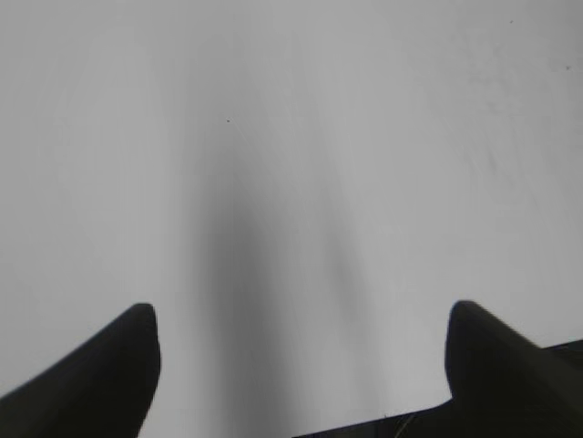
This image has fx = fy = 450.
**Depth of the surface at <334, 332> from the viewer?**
35.5 cm

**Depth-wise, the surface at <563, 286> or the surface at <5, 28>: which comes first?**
the surface at <563, 286>

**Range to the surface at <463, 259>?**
35.5 cm

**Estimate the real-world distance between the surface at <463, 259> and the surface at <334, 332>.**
11.7 cm

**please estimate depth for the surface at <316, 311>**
36.1 cm

